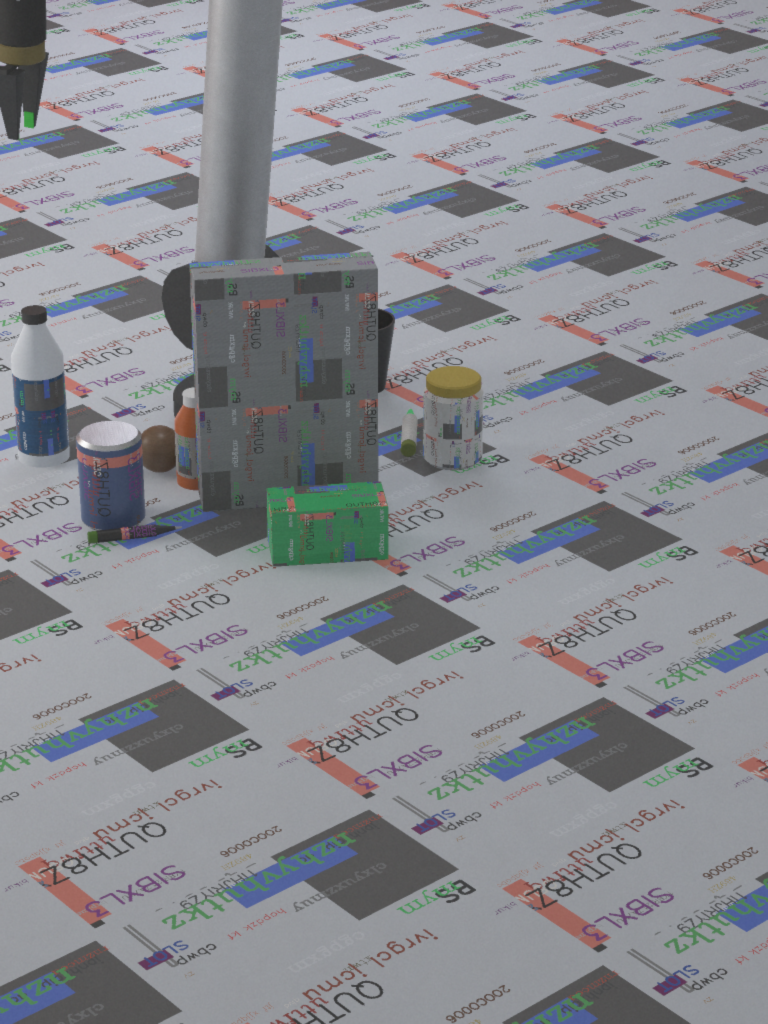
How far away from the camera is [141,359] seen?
10.733ft

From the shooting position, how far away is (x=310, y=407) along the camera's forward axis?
9.322 feet

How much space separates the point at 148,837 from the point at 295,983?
0.259 meters

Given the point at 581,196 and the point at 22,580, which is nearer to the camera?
the point at 22,580

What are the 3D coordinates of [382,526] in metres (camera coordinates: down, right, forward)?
(0.016, -0.002, 2.755)

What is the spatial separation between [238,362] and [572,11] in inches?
84.85

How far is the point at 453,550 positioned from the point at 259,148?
0.532m

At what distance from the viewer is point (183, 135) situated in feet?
13.405

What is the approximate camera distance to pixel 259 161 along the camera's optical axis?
2916 millimetres

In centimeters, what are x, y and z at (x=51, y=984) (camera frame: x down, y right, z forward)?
(40.1, -28.2, 210.2)

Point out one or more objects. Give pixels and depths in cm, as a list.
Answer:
- ball (159,448): 293.7 cm
- jar (453,418): 293.9 cm

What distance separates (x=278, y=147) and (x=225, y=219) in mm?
1115

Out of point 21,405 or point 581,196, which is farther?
point 581,196

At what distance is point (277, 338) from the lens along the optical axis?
2.795 metres

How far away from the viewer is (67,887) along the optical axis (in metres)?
2.226

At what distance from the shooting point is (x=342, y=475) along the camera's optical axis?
2.888 metres

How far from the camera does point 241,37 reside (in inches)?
111.13

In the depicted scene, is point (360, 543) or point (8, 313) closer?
point (360, 543)
